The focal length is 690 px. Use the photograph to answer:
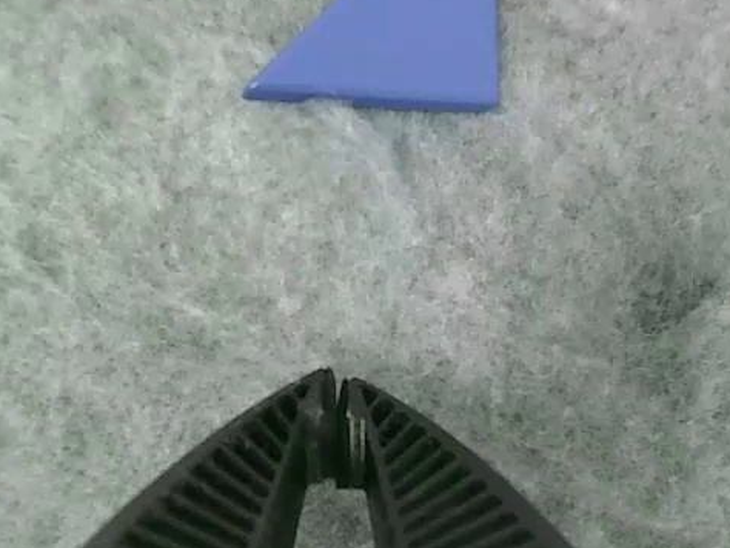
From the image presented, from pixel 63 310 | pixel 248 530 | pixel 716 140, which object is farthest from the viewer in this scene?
pixel 716 140

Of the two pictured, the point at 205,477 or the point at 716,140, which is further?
the point at 716,140

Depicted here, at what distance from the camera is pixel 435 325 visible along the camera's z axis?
138 mm

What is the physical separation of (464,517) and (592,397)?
2.40 inches

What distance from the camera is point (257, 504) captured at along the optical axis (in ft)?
0.32

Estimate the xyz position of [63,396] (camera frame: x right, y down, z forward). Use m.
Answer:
(-0.054, 0.022, 0.127)

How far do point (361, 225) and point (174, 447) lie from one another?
54mm

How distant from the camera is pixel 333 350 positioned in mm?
134

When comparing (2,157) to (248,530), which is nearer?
(248,530)

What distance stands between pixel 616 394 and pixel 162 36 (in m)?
0.11

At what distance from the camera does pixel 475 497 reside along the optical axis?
96 mm

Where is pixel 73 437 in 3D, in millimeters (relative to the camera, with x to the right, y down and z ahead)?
(-52, 29, 127)

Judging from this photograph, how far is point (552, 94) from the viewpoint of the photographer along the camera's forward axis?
14.4cm

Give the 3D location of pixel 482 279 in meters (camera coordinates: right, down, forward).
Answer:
(0.024, 0.001, 0.140)

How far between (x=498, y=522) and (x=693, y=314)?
0.264 feet

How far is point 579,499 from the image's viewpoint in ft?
0.46

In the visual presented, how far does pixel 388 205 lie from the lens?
0.14 m

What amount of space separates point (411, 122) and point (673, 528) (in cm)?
10.0

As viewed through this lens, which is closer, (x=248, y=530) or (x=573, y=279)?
(x=248, y=530)

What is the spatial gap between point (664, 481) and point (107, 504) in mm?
110

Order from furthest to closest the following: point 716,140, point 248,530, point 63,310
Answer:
point 716,140, point 63,310, point 248,530

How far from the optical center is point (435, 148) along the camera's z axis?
140 mm

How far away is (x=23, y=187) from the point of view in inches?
5.04
